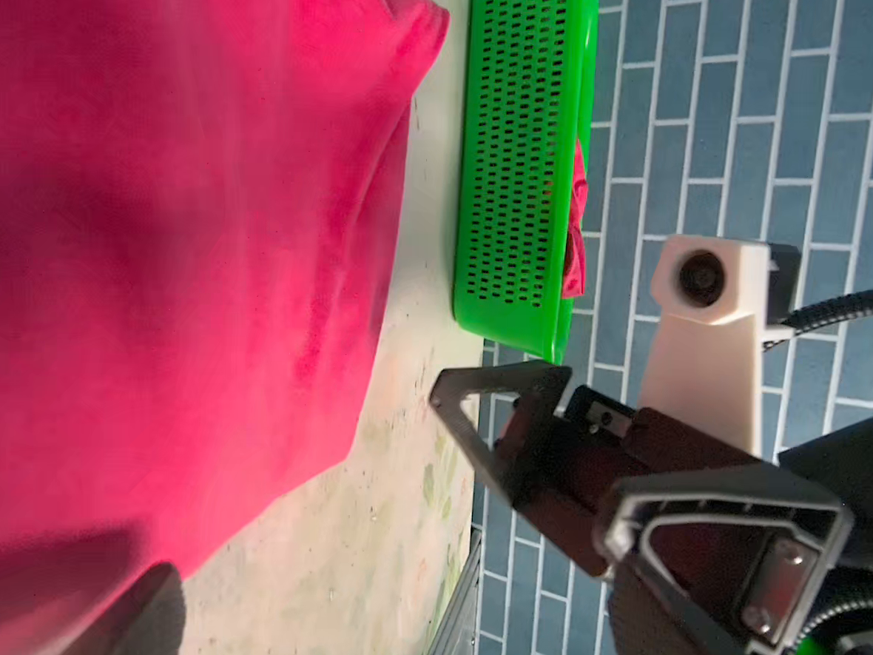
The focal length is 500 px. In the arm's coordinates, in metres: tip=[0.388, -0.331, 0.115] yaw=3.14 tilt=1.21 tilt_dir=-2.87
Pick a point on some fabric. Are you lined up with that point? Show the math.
Fabric: pixel (109, 61)
Spot straight below the gripper: (140, 506)
Offset right in the image ≈ -0.006 m
Offset up in the image ≈ 0.088 m
Image right, in the arm's axes = (cos(yaw), sin(yaw)) = (cos(3.14), sin(3.14)) = (-1.000, 0.002)
Image up, in the arm's axes = (-sin(yaw), cos(yaw)) = (-0.002, -1.000)
Move = offset right × image right + offset up × image up = -0.006 × (-1.000, 0.002) + 0.088 × (-0.002, -1.000) = (0.006, -0.088) m
Goal = tip + move = (0.388, -0.331) + (0.006, -0.088) = (0.394, -0.419) m
Distance to move = √(0.006² + (-0.088)²) = 0.088 m
Lined up (within 0.02 m)? 0.088 ≥ 0.02, so no
